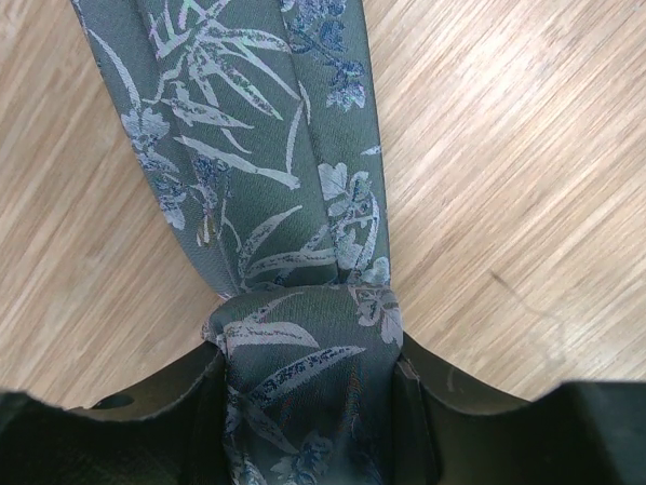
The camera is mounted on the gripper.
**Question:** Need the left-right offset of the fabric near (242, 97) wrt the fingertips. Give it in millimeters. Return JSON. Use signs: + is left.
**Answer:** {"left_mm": 20}

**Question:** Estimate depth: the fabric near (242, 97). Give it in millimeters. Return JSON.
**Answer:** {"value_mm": 124}

